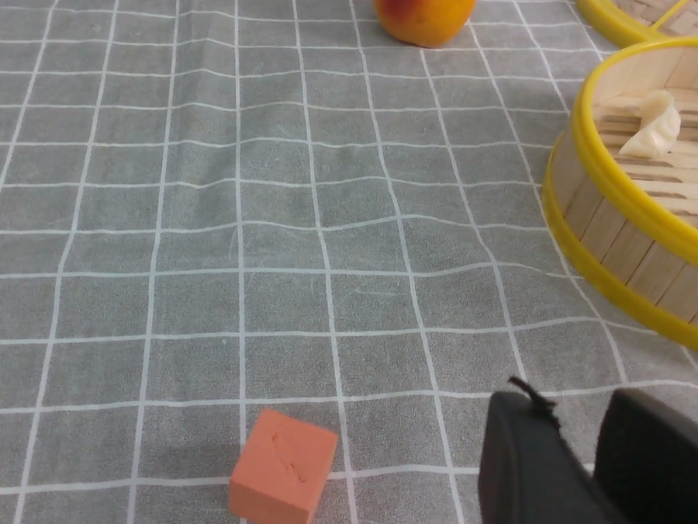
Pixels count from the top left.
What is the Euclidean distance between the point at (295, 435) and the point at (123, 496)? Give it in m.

Best guess: 0.082m.

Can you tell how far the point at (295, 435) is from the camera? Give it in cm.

Around 29.4cm.

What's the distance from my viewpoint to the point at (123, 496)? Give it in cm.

I'd estimate 30.1cm.

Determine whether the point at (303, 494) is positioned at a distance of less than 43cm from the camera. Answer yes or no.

yes

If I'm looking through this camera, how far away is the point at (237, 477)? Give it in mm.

Looks like 277mm.

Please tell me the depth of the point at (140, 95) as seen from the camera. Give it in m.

The point at (140, 95) sits about 0.490m away.

